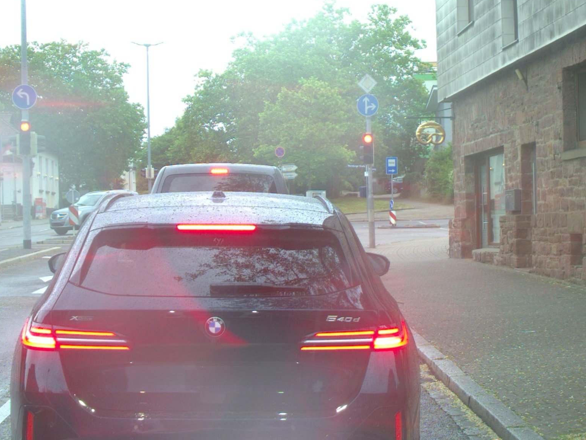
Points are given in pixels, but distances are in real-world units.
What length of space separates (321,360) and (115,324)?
0.85 metres

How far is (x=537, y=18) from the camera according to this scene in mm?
20032

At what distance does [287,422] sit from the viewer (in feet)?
17.2

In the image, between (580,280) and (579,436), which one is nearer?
(579,436)

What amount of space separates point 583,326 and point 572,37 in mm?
6031

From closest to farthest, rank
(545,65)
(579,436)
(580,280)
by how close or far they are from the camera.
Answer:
(579,436) → (580,280) → (545,65)

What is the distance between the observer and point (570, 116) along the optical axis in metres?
19.3

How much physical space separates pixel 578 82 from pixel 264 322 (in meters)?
14.6

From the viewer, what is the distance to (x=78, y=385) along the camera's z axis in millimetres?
5289

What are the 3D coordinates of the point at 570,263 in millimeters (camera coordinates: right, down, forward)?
(4046, 627, 19128)

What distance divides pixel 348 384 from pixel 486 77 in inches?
746

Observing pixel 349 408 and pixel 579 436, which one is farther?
pixel 579 436

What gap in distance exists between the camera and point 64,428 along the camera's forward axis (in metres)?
5.25

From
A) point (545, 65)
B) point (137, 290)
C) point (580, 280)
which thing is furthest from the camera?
point (545, 65)

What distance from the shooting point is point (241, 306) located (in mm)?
5315

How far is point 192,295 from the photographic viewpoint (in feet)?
17.5

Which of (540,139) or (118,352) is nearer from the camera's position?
(118,352)

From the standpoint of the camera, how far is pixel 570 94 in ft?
63.2

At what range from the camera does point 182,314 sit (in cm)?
532

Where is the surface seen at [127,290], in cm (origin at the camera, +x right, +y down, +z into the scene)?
(-68, 28, 532)

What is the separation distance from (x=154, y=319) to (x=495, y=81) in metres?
19.2

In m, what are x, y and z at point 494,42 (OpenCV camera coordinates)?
(3.53, -3.09, 22.95)

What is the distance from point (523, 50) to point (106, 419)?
1673 centimetres
